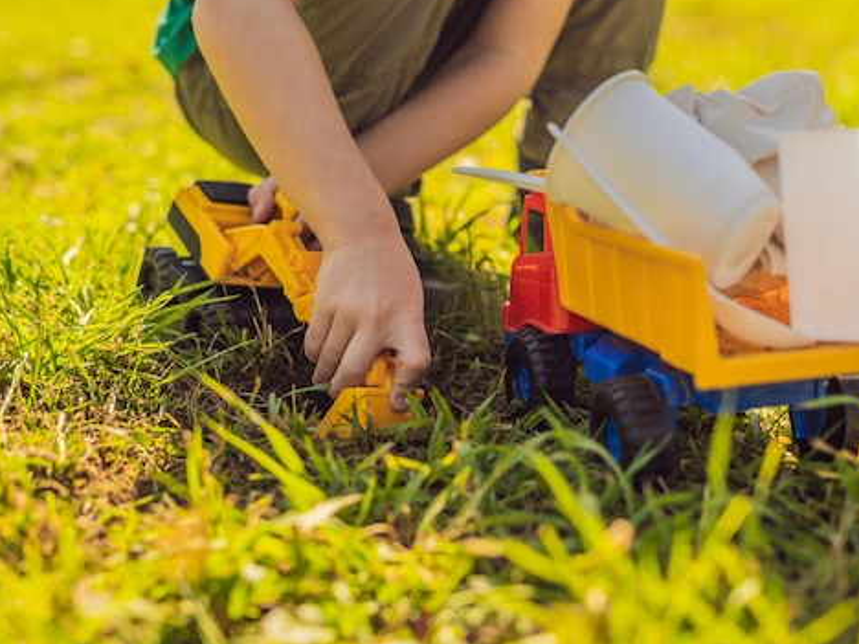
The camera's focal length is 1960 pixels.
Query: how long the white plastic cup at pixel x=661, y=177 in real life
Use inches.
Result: 3.7 inches
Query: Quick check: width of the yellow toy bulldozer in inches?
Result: 3.0 inches
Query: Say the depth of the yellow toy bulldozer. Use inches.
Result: 39.4 inches
